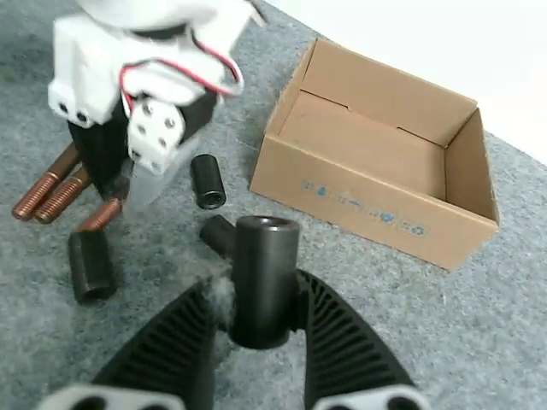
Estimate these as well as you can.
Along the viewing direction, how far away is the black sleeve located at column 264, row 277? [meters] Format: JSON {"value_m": 0.107}
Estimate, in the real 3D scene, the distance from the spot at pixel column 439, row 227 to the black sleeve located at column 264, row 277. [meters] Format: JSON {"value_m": 0.164}
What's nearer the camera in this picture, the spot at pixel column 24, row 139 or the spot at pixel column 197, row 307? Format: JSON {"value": "spot at pixel column 197, row 307"}
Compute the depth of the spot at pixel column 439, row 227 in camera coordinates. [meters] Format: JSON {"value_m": 0.236}
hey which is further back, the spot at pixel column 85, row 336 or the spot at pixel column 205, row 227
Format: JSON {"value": "spot at pixel column 205, row 227"}
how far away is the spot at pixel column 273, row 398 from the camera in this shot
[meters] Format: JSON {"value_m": 0.181}
